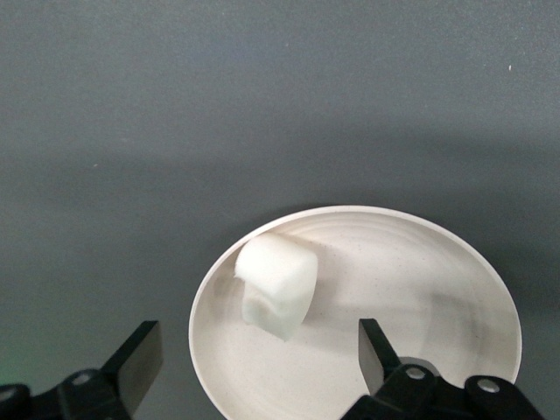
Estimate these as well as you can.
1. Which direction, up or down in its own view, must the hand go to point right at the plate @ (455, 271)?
Up
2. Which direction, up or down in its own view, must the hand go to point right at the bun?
Up
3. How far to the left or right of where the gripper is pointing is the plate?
4.4 in to the right
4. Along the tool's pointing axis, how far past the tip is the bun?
1.0 in
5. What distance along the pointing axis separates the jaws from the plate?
1.4 in
